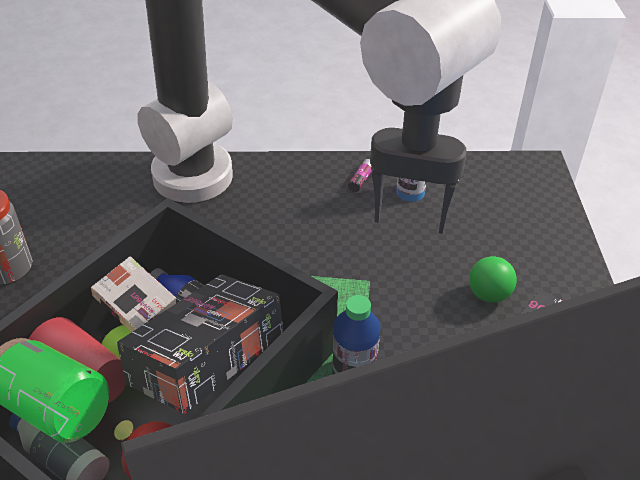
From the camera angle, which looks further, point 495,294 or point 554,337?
point 495,294

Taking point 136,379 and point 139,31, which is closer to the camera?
point 136,379

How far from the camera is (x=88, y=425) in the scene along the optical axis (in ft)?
2.749

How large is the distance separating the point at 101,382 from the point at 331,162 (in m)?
0.645

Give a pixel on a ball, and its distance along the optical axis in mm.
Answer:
(492, 279), 1071 mm

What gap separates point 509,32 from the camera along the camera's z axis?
303.4 centimetres

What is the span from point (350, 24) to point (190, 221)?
15.00 inches

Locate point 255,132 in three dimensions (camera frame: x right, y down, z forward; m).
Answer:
(-0.214, -0.357, 2.535)

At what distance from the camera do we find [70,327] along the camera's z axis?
0.955 metres

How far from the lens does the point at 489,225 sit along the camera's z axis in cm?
123.6

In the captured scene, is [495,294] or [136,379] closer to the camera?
[136,379]

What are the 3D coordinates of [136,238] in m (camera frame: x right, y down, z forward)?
(-0.253, -0.002, 1.053)

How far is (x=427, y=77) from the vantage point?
76.6 centimetres

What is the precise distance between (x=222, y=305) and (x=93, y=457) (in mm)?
225

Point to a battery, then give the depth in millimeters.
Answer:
(360, 176), 1291 millimeters

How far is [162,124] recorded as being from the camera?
1.174m

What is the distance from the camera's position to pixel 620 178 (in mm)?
2378

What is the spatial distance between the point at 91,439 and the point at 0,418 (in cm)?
12.4

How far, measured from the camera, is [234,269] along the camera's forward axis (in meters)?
1.066
